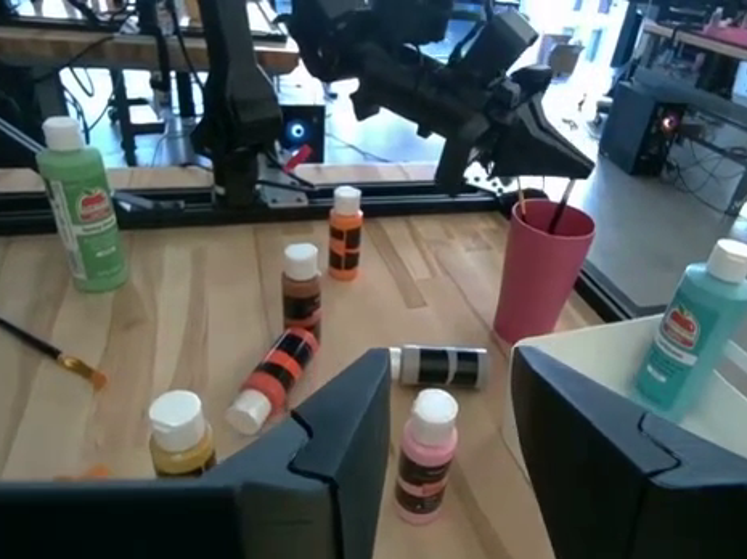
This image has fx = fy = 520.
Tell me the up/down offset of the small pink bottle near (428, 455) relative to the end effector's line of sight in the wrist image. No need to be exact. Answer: Down: 15cm.
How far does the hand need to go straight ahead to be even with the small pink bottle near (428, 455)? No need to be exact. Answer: Approx. 16cm.
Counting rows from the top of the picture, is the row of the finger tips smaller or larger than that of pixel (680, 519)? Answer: Smaller.
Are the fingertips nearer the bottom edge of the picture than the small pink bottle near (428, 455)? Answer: No.
